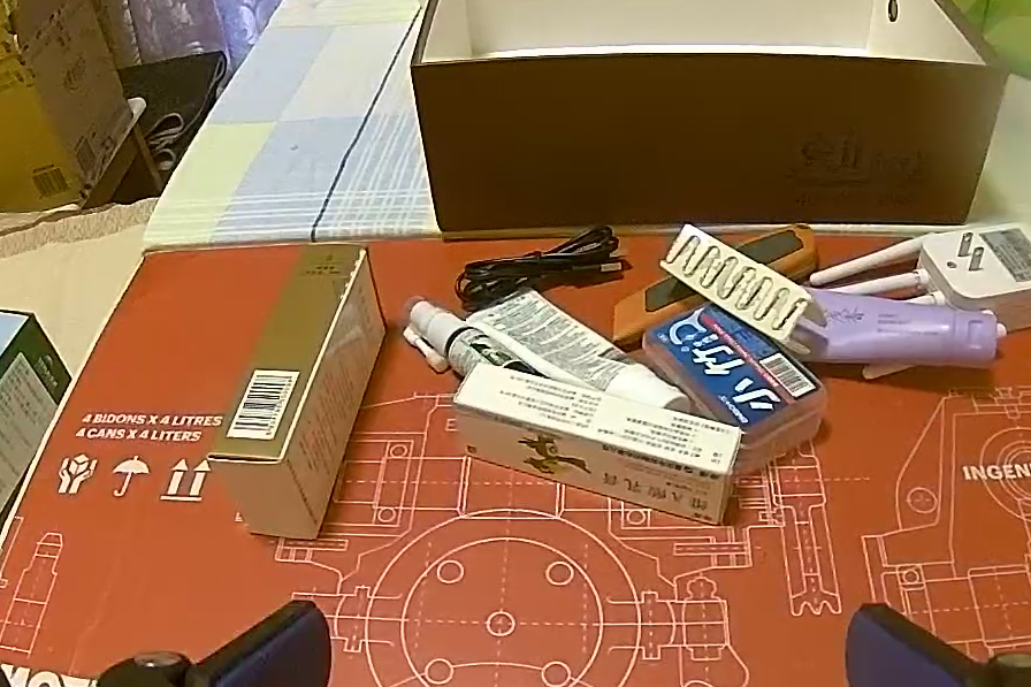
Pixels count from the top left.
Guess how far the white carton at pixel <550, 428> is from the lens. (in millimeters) I'd say 370 millimetres.
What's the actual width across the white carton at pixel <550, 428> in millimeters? Somewhere near 44 millimetres.
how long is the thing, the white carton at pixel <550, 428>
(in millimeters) 126 millimetres.
